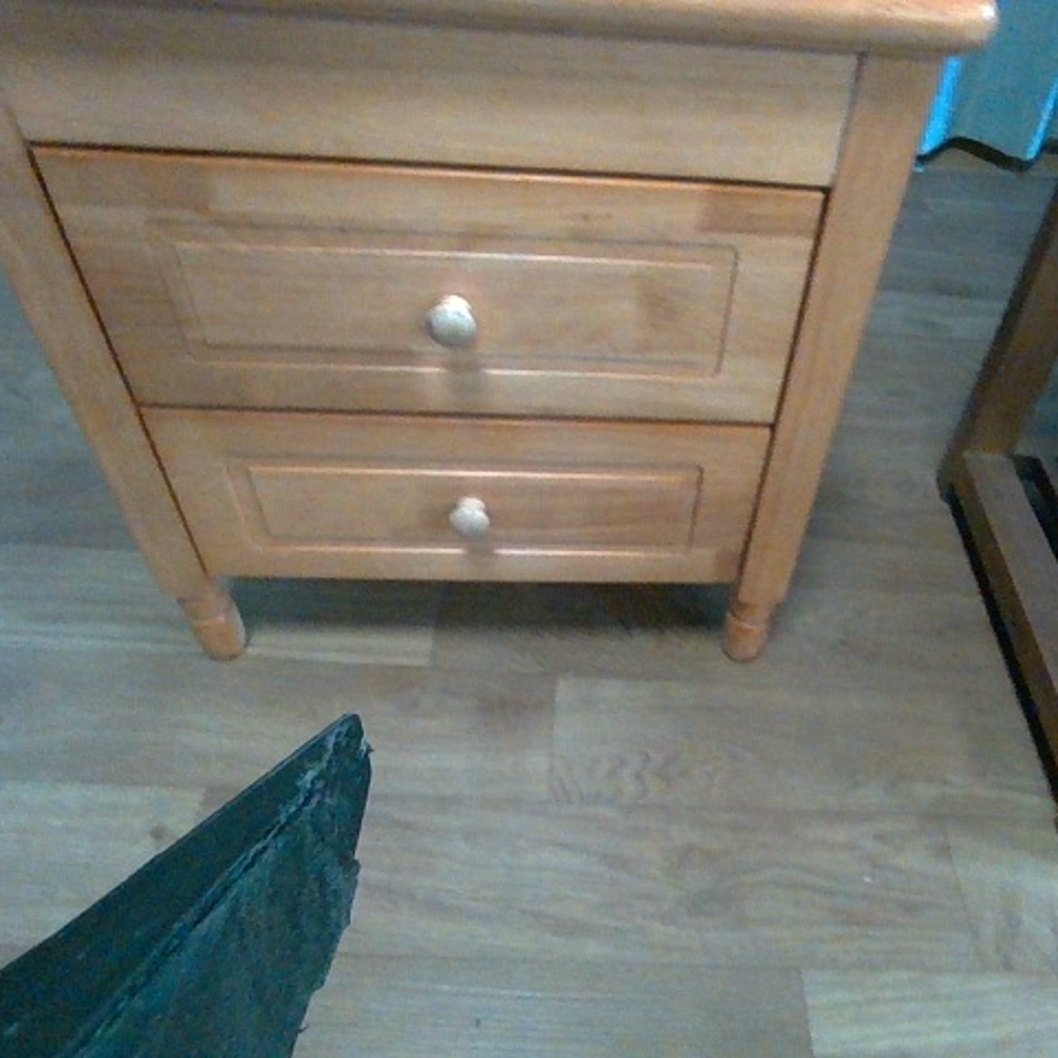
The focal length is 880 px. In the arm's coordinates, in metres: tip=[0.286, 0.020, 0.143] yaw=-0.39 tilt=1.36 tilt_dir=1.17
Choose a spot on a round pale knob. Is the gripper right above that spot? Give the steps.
Round pale knob: pixel (450, 318)
Spot straight below the gripper: below the image
Gap right in the image ≈ -0.102 m
Gap up in the image ≈ 0.344 m
Image right, in the arm's axes = (cos(yaw), sin(yaw)) = (cos(-0.39), sin(-0.39)) = (0.925, -0.380)
Image up, in the arm's axes = (-sin(yaw), cos(yaw)) = (0.380, 0.925)
Move = gap right × image right + gap up × image up = -0.102 × (0.925, -0.380) + 0.344 × (0.380, 0.925) = (0.036, 0.357) m
New position = tip + move = (0.286, 0.020) + (0.036, 0.357) = (0.322, 0.377) m
Distance to move = √(0.036² + 0.357²) = 0.359 m
Lined up (within 0.02 m)? 0.359 ≥ 0.02, so no
